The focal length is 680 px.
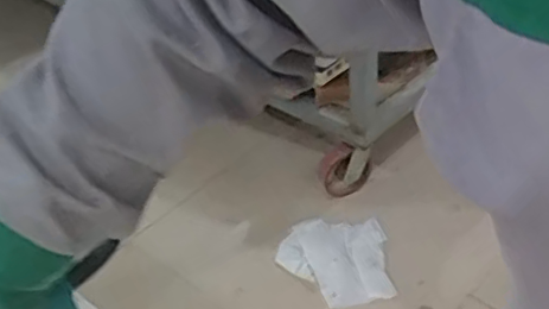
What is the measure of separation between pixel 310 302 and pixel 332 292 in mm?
59

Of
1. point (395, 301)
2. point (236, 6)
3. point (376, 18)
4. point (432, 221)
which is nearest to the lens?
point (376, 18)

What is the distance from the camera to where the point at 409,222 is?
1.752 m

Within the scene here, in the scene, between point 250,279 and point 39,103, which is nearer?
point 39,103

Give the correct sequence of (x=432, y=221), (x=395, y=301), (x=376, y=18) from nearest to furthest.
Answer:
1. (x=376, y=18)
2. (x=395, y=301)
3. (x=432, y=221)

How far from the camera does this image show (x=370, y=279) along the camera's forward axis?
5.329ft

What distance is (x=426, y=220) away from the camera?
1749 millimetres

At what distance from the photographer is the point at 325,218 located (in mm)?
1787

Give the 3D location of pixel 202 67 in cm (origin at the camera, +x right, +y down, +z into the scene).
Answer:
(-3.7, -4.5, 36.3)

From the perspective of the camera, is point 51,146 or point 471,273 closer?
point 51,146

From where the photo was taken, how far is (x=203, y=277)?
163.8cm

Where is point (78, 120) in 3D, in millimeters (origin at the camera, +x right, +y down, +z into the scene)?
(-97, -16, 353)

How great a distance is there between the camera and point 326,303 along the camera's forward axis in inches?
62.75

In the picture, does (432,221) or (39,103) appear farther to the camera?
(432,221)

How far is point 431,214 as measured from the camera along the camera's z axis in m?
1.758

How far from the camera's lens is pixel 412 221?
1.756m

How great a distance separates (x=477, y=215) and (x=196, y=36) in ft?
4.945

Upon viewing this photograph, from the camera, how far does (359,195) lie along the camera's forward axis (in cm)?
184.3

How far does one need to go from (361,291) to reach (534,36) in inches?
57.23

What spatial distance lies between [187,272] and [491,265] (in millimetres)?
723

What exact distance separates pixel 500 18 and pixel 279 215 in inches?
62.14

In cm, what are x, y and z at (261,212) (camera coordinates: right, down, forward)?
(-3.2, 14.9, 176.5)

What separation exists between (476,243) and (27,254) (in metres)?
1.428
